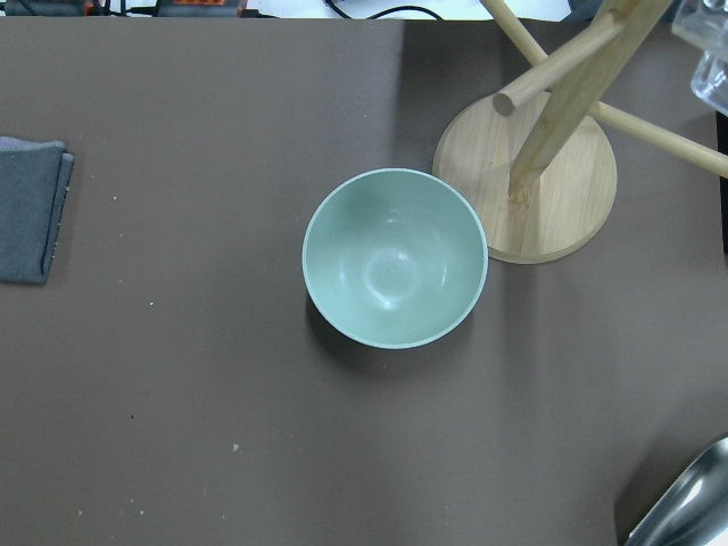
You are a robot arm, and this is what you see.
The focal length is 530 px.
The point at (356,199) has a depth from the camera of 410 mm.
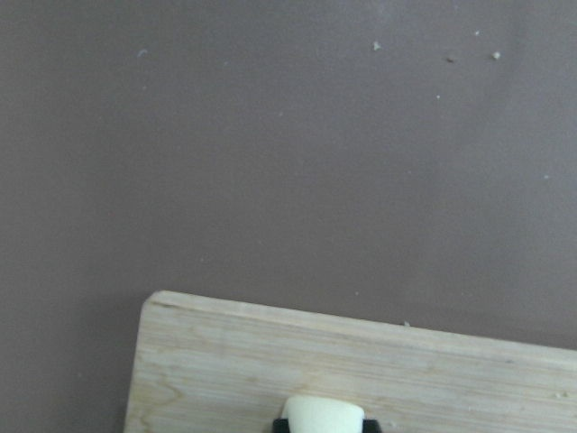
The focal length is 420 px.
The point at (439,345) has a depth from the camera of 163 mm.
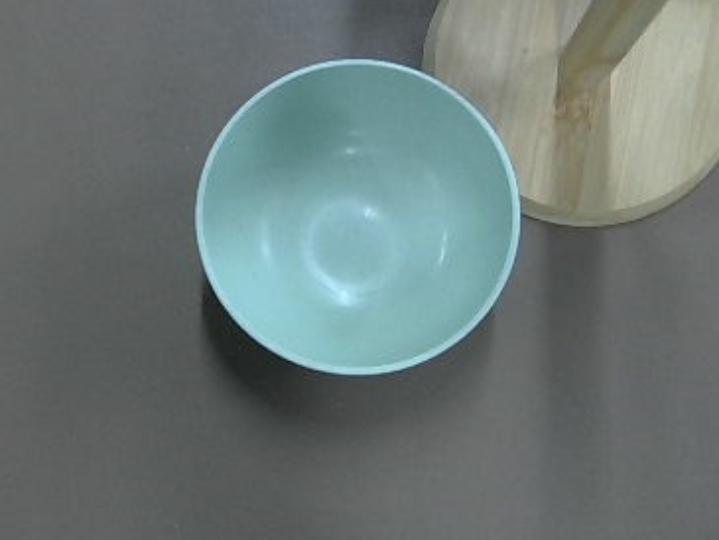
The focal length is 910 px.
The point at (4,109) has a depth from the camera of 446 mm.
